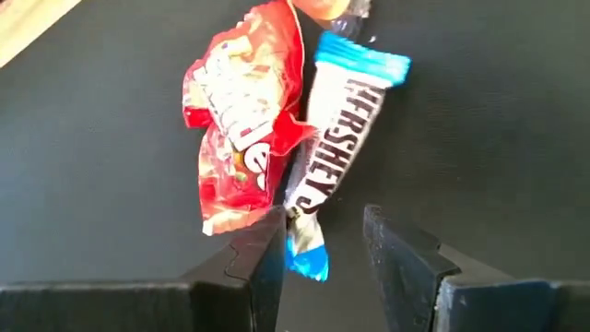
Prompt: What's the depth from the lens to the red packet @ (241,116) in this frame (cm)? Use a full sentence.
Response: The red packet @ (241,116) lies at roughly 10.6 cm from the camera.

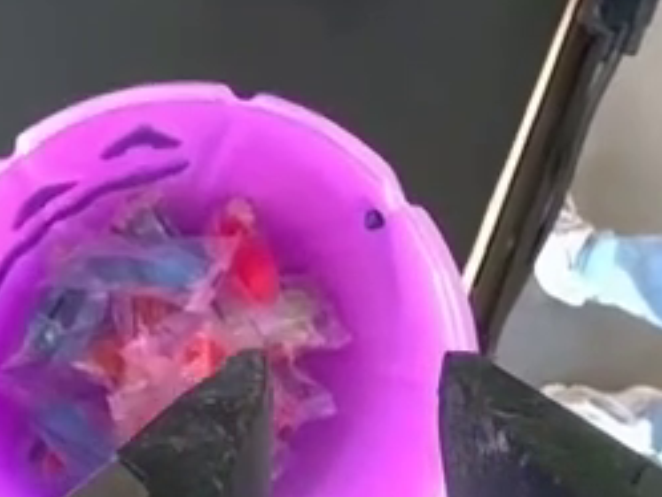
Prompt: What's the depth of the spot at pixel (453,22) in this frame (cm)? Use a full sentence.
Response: The spot at pixel (453,22) lies at roughly 42.3 cm from the camera.

